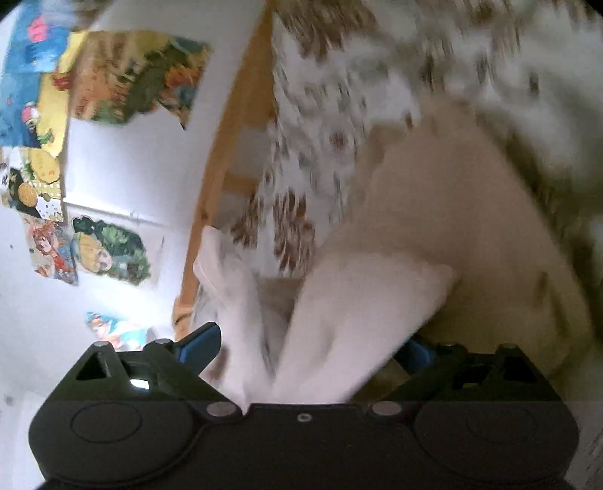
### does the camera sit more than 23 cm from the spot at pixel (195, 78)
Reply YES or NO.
YES

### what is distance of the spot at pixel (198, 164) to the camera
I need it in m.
approx. 0.713 m

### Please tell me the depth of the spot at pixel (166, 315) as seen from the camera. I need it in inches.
approx. 41.5 in

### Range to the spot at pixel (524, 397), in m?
approx. 0.053 m

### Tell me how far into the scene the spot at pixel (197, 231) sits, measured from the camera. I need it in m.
approx. 0.779 m

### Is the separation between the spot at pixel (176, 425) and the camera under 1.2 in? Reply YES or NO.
NO

